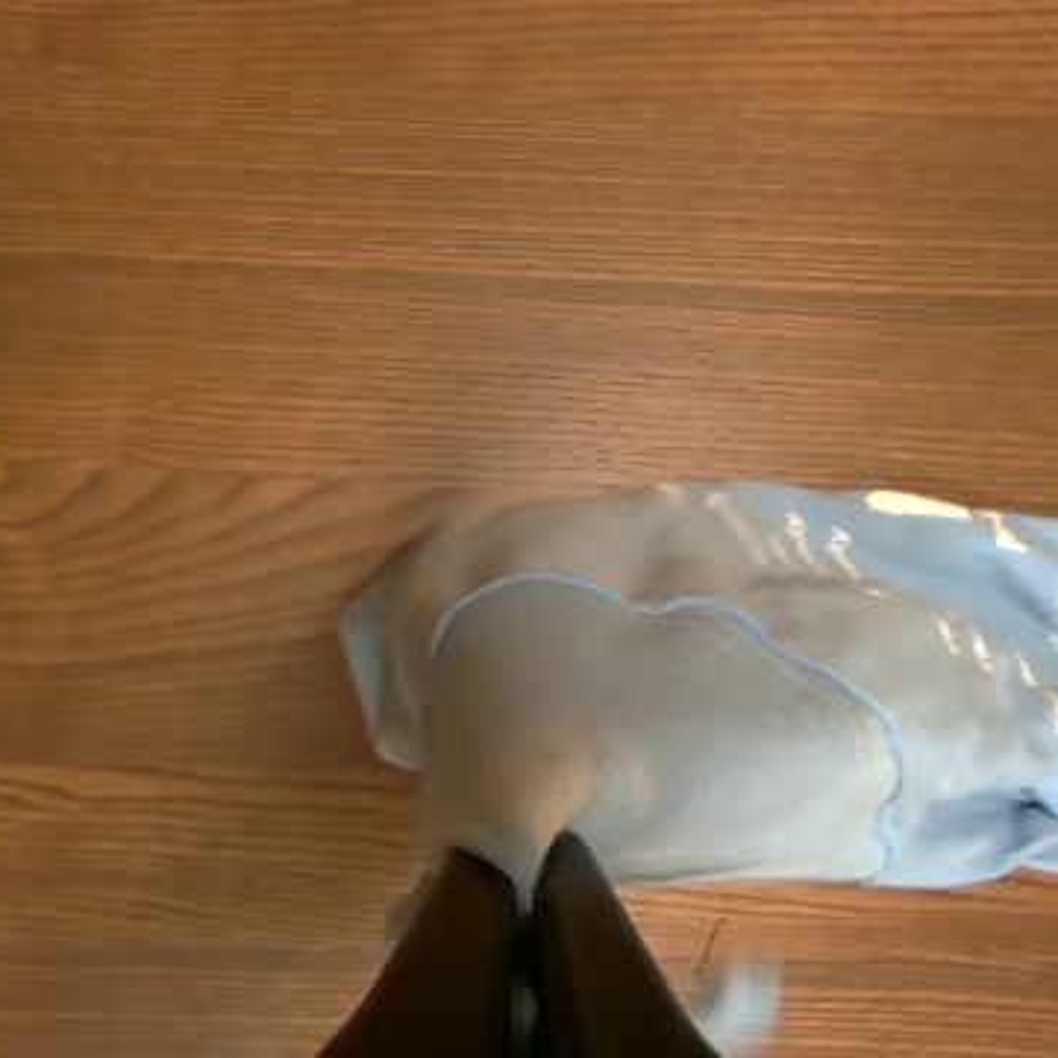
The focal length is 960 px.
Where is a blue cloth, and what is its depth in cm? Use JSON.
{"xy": [777, 680], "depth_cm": 39.1}
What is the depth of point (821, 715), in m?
0.391
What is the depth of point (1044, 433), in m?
0.420
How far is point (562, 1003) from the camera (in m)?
0.062
